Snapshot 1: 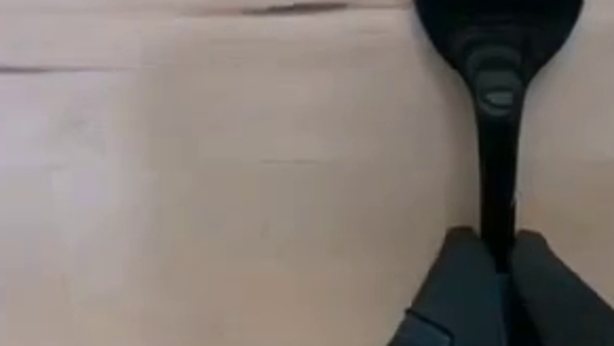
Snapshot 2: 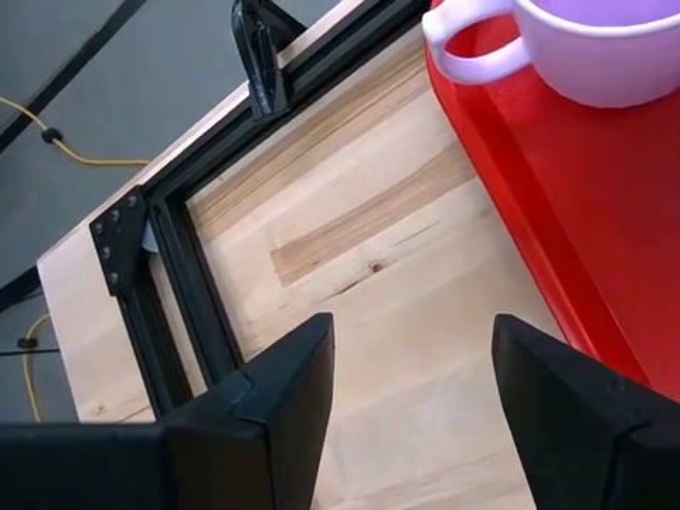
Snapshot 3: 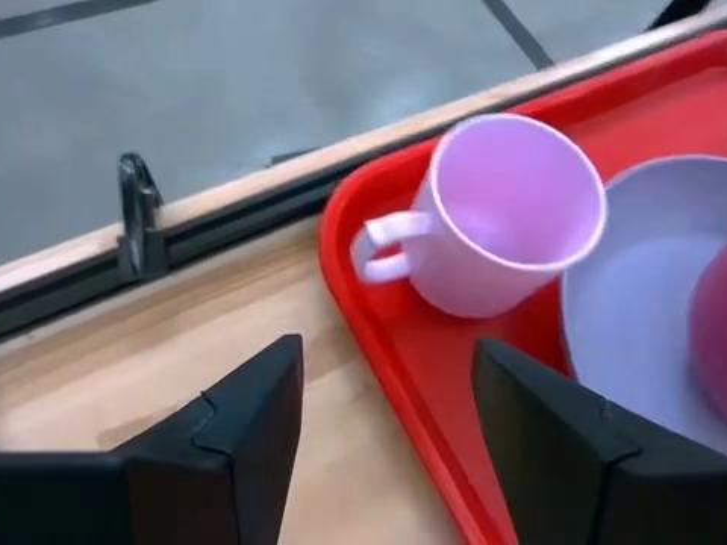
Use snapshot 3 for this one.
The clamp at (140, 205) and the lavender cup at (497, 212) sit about 21.1 cm from each other.
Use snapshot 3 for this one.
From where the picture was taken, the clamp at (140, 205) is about 26.9 cm away.
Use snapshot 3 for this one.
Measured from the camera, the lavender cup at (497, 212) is 30.8 cm away.
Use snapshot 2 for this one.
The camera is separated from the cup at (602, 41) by 13.7 cm.
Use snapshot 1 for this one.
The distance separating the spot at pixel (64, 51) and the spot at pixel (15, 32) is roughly 0.8 cm.
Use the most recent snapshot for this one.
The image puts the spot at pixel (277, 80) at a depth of 144.4 cm.
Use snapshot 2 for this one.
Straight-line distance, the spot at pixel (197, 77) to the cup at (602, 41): 161.6 cm.
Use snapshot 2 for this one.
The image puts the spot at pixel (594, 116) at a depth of 21.1 cm.
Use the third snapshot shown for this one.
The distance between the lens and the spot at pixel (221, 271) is 30.0 cm.
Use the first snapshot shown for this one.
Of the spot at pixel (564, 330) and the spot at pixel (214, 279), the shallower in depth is the spot at pixel (564, 330).
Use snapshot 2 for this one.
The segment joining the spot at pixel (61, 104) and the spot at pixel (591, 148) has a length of 221.2 cm.
